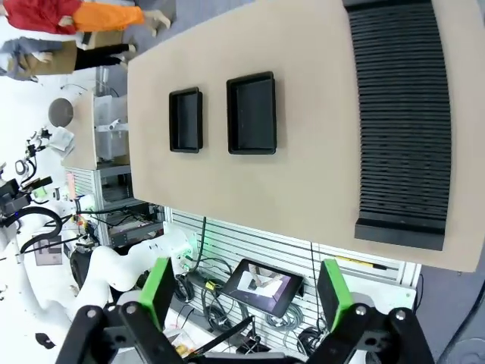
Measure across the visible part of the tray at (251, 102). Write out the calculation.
Actual size ≈ 19.1 cm
Opposite edges: (250, 75), (252, 154)
Size in pixels = √((252 − 250)² + (154 − 75)²) = 79 px
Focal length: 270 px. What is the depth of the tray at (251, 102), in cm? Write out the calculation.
Distance from the camera = focal length × actual size ÷ size in pixels = 270 × 19.1 ÷ 79 = 65.3 cm
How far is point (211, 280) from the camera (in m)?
1.09
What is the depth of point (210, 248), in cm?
106.9
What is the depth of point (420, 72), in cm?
37.5
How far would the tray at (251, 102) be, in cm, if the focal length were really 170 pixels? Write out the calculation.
Distance from the camera = focal length × actual size ÷ size in pixels = 170 × 19.1 ÷ 79 = 41.1 cm
